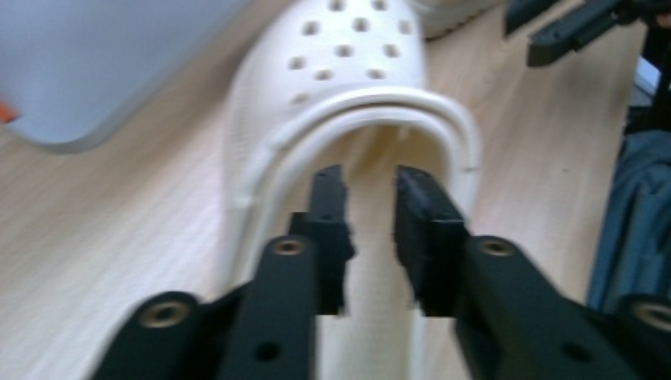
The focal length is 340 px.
Is the point at (534, 91) more than 0.2 m from where the picture was taken? Write 1 for yes and 0 for no.

1

Compute the depth of the point at (515, 187) in camera coordinates. [m]

0.246 m.

Checking: how far is the point at (404, 250) from my camera right now in m?

0.094 m.

Could you check if the point at (494, 241) is closer to the camera than 0.1 m? Write 1 for yes and 0 for no.

1

Which has the larger depth value, the point at (94, 312) or the point at (510, 200)?

The point at (510, 200).

Please give distance of the point at (515, 187) from the point at (94, 312). [m]

0.264 m.

The point at (331, 239): more than 0.048 m from the lens or not? Write 1 for yes and 0 for no.

1

